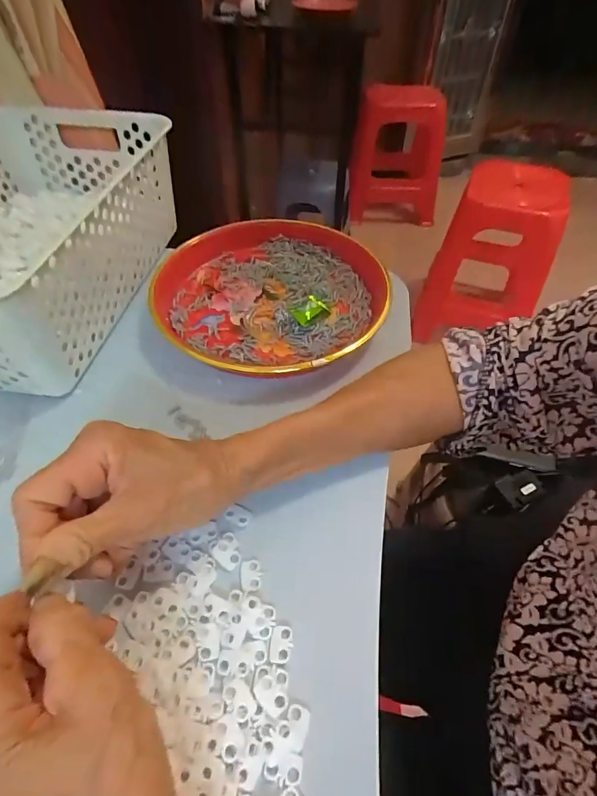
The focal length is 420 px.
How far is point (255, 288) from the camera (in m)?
0.387
